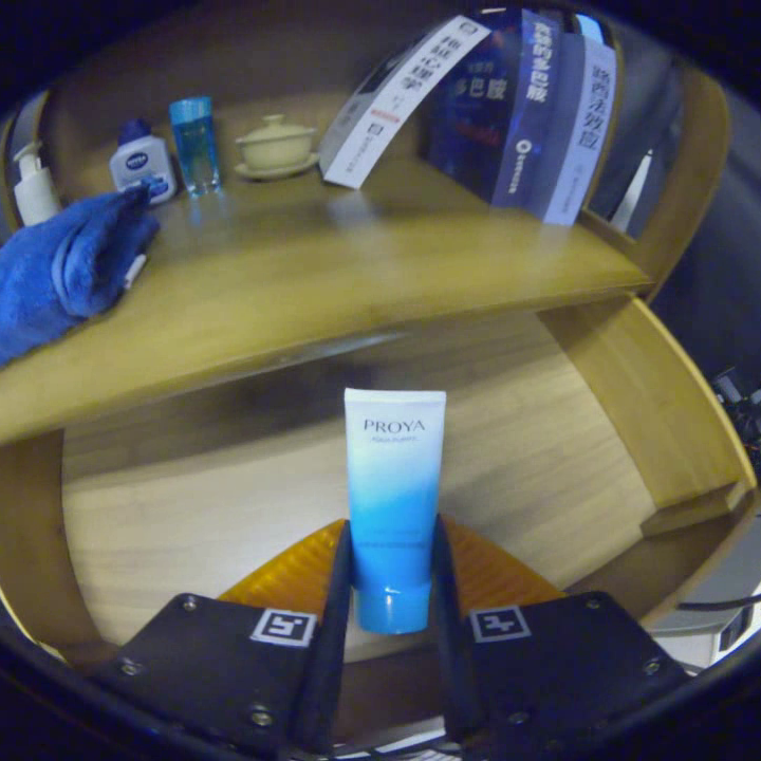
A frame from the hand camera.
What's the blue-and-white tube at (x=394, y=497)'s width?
3.3 cm
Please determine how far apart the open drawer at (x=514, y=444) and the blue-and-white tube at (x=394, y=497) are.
Roughly 14.9 cm in a straight line.
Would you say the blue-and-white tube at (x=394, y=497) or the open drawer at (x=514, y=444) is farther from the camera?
The open drawer is farther.
